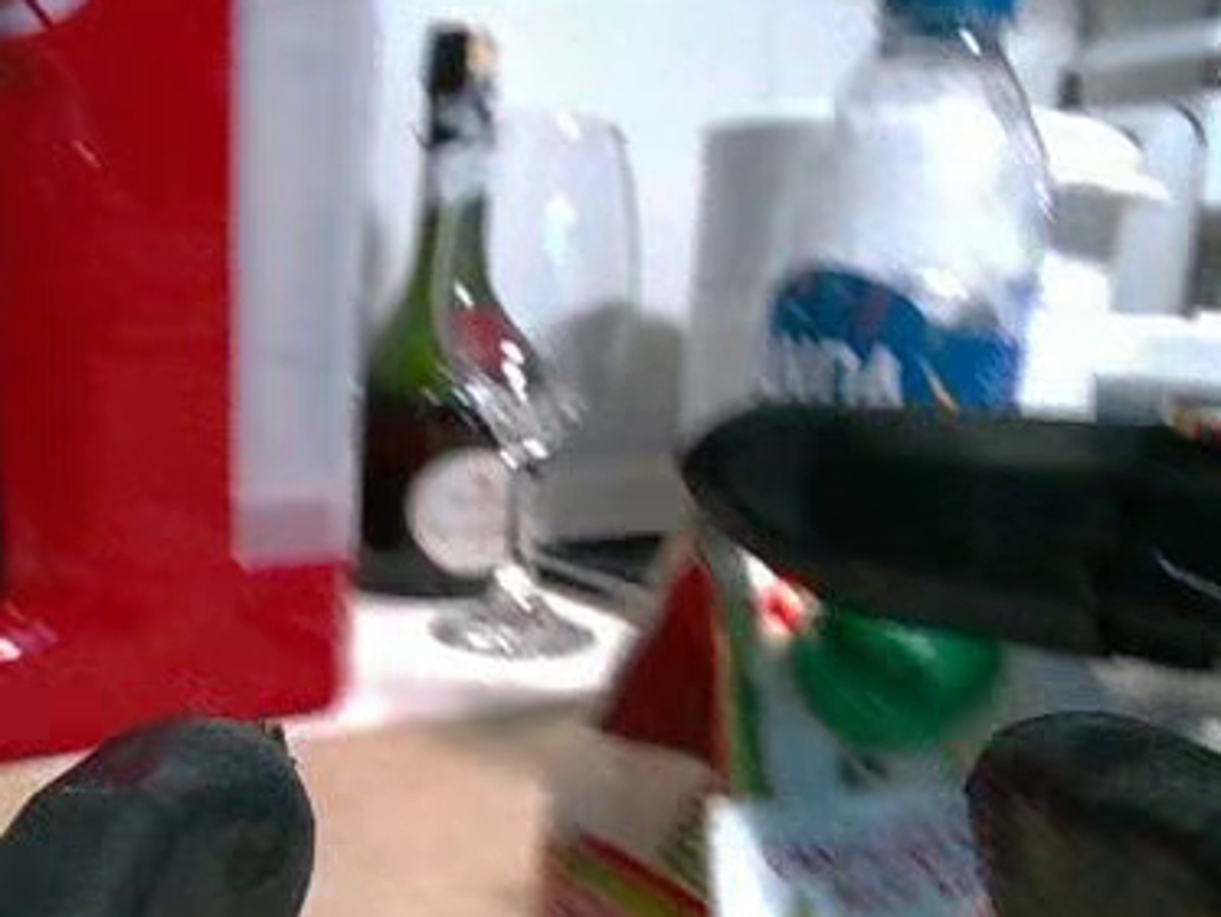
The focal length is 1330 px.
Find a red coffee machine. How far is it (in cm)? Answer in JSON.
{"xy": [31, 96], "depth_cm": 33.2}
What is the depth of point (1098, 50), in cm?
89.1
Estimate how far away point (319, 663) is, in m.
0.421
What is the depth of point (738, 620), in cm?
19.0
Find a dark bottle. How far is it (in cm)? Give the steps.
Location: (437, 479)
Opposite edges: (431, 595), (451, 26)
Apparent span = sqrt((451 - 431)**2 + (595 - 26)**2) = 569 px
Real span ~ 23.1 cm
Distance from the camera = focal length * real span / apparent span = 1330 * 23.1 / 569 = 54.0 cm
